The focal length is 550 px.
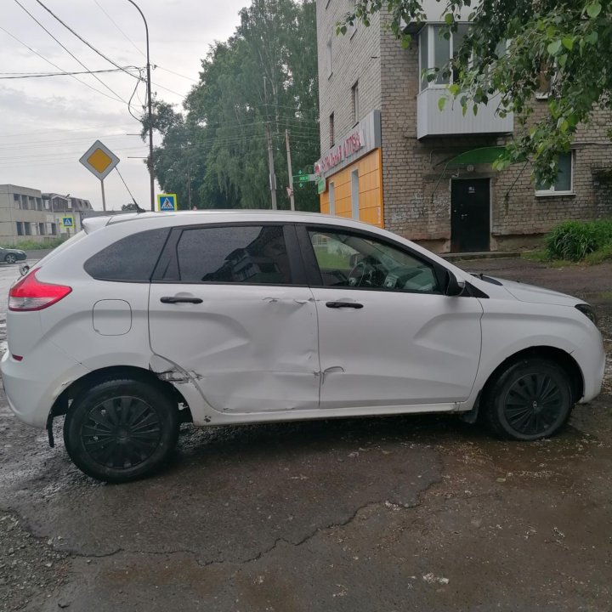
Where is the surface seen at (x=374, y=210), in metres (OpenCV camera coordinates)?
(2.14, -3.00, 17.30)

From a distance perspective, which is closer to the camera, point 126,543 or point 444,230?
point 126,543

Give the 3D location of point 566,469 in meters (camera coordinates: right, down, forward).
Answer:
(1.65, 1.03, 3.49)

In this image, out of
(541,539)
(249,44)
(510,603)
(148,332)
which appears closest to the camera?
(510,603)

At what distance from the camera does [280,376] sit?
352 cm

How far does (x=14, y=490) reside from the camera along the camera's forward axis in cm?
346

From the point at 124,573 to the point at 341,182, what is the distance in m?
20.4

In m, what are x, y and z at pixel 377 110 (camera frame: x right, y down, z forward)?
(2.09, -5.70, 16.06)

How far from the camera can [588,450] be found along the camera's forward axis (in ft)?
12.4

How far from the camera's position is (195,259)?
3516mm

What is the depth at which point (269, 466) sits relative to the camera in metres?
3.65

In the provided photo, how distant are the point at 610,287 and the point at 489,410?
762 centimetres

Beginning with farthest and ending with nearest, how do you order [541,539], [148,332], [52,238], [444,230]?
[52,238] → [444,230] → [148,332] → [541,539]

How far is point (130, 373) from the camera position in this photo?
340 centimetres

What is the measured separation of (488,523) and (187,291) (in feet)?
7.06

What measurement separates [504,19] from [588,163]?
39.0ft

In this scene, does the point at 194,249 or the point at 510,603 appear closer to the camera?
the point at 510,603

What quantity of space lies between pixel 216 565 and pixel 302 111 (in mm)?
37779

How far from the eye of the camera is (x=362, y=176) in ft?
60.4

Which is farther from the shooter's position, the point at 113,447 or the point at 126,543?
the point at 113,447

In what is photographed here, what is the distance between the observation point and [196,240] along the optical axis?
3553mm

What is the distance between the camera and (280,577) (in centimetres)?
253

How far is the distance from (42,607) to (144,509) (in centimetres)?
82
